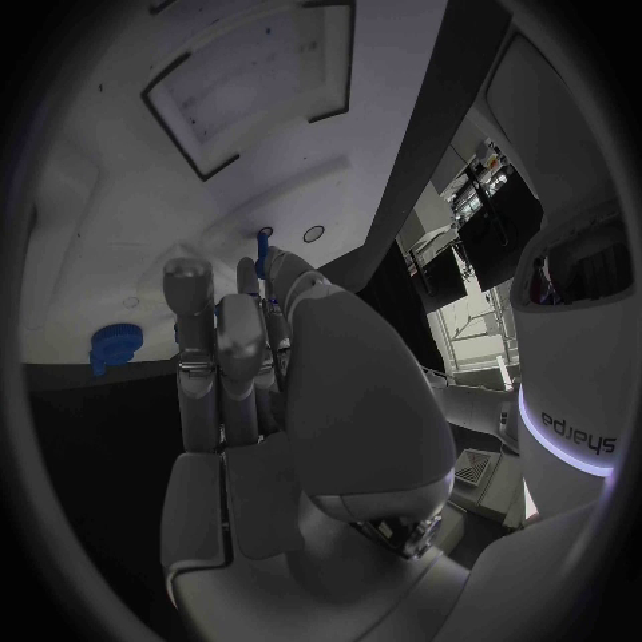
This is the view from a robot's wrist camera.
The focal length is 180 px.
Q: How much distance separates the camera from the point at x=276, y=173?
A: 9.2 cm from the camera.
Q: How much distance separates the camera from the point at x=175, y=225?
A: 8.1 cm from the camera.
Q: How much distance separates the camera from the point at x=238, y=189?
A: 8.9 cm from the camera.
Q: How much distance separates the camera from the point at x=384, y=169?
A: 13.0 cm from the camera.
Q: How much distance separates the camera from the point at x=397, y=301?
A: 135.6 cm from the camera.
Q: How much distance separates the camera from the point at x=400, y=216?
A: 23.9 cm from the camera.
